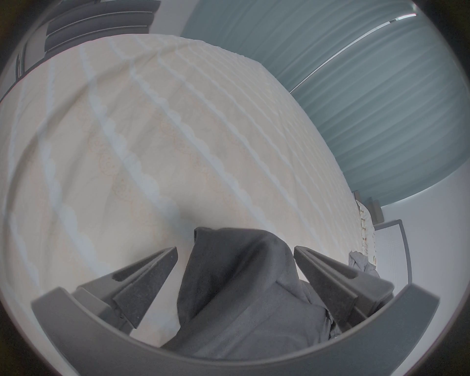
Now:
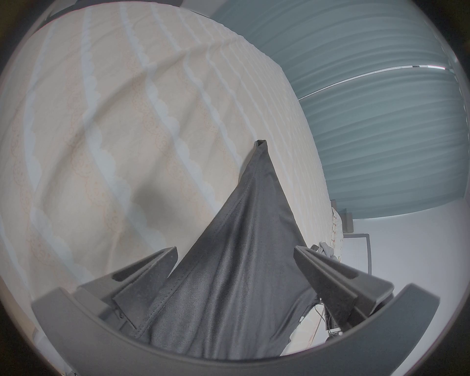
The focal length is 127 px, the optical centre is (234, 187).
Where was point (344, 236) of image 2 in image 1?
[376, 229]
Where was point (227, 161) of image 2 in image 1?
[139, 216]
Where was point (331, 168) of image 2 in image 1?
[344, 156]
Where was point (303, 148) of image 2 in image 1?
[305, 144]
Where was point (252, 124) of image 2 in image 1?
[201, 134]
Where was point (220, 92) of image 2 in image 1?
[137, 108]
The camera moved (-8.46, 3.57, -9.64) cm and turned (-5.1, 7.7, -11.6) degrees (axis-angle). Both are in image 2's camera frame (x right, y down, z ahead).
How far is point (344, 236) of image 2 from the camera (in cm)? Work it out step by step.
Match in image 1: (376, 229)
Lens distortion: too large to triangulate
Estimated depth ~ 120.8 cm
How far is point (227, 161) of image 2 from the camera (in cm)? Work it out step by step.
Match in image 1: (139, 216)
Lens distortion: too large to triangulate
Estimated depth ~ 17.7 cm
